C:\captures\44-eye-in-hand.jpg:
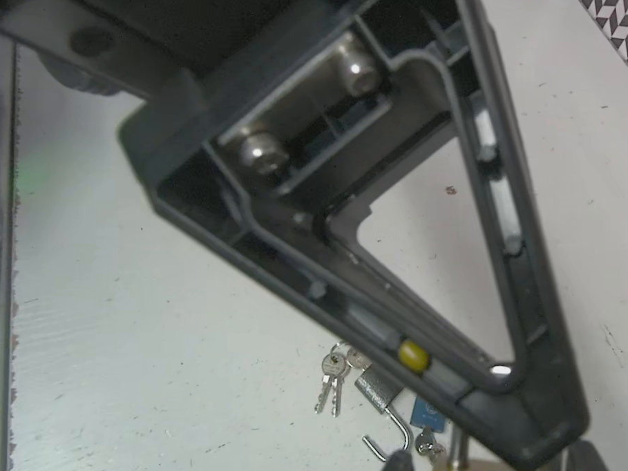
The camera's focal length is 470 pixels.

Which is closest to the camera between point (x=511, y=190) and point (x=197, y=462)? Point (x=511, y=190)
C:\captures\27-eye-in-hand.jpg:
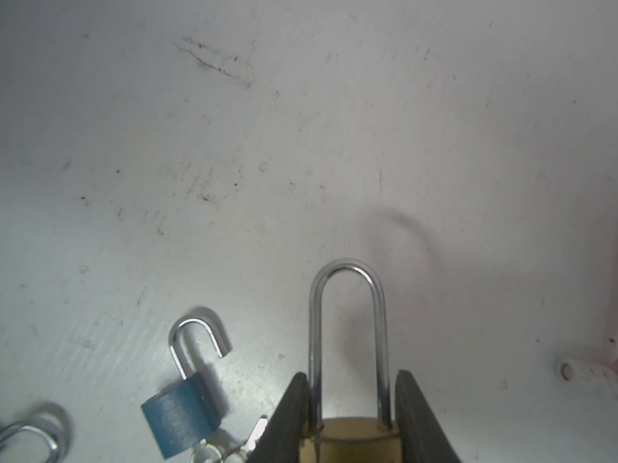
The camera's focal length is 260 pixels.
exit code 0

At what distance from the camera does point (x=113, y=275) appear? 0.134 m
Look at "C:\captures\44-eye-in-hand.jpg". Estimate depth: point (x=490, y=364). 0.075 m
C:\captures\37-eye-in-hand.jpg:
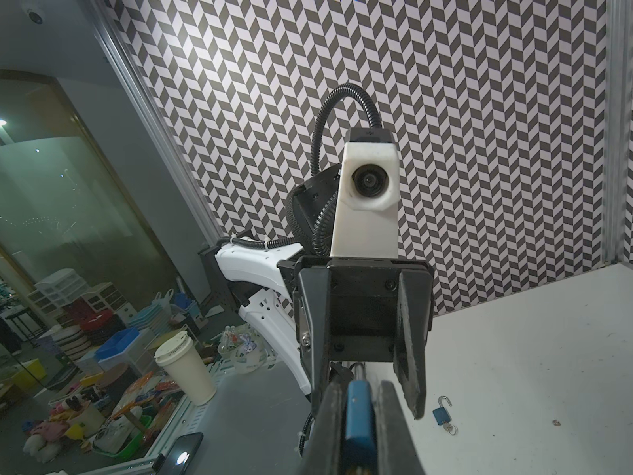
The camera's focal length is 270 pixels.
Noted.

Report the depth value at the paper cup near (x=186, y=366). 0.734 m
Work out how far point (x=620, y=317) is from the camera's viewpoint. 0.458 m
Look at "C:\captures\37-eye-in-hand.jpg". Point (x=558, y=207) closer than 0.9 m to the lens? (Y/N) Y
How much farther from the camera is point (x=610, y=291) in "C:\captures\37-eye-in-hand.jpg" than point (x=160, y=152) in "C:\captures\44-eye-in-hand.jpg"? 0.431 m
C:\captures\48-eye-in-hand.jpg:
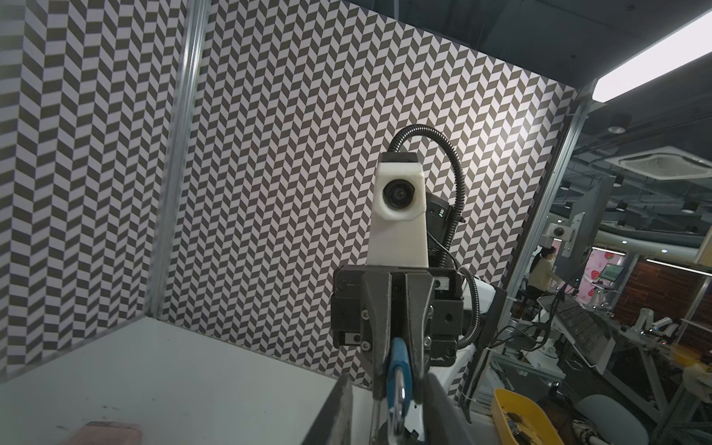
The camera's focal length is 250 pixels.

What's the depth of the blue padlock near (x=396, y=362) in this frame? 0.117 m
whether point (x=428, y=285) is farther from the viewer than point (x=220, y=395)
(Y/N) N
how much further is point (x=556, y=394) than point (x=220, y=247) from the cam 0.336 m
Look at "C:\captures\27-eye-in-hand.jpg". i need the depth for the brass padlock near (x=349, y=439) 0.065 m
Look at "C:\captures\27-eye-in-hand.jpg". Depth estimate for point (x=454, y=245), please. 0.108 m
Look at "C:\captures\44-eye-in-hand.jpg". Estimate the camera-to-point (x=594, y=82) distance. 0.539 m
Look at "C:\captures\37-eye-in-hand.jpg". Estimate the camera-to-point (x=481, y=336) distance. 0.567 m
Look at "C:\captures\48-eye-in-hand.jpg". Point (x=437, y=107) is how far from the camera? 0.659 m
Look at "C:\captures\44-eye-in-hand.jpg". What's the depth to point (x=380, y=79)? 0.079 m
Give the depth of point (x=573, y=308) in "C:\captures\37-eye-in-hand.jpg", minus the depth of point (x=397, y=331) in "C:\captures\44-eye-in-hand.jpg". 0.443 m
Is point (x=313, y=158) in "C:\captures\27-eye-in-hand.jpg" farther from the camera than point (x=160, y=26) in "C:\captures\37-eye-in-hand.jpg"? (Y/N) N
